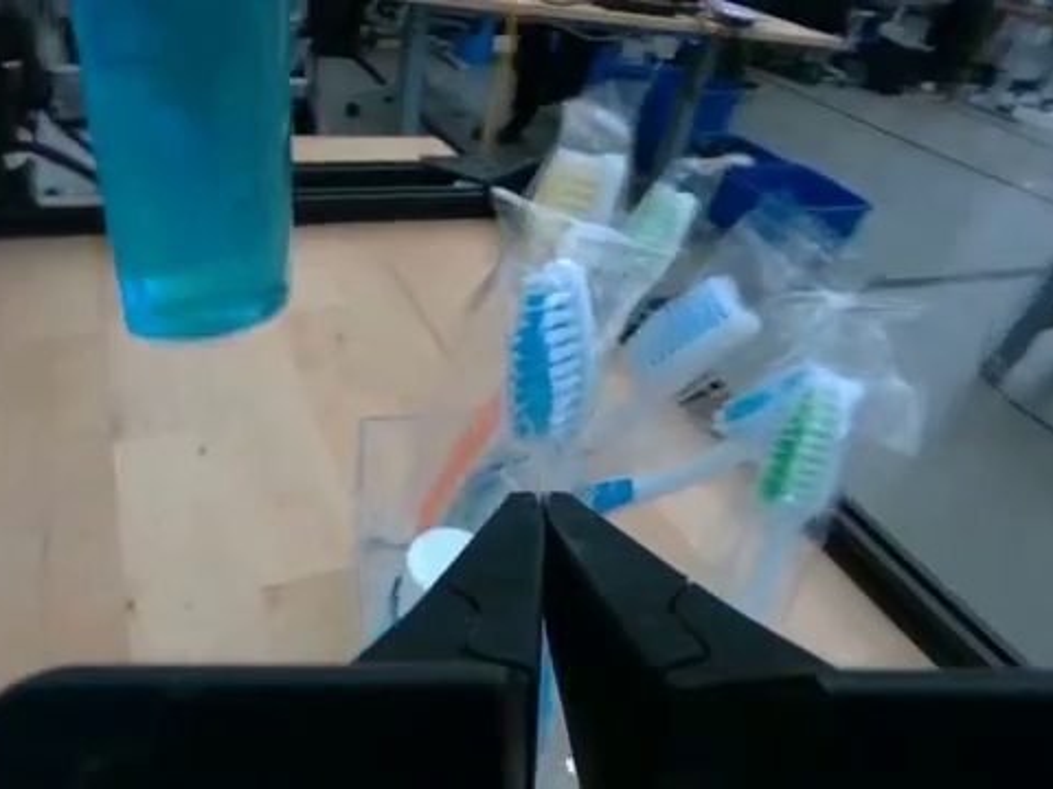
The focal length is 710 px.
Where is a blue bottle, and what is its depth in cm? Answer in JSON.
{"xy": [185, 58], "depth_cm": 10.9}
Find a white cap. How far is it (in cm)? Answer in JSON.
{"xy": [428, 546], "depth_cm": 17.8}
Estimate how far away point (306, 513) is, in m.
0.308
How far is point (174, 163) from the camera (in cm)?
11.6
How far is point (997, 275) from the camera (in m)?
3.009
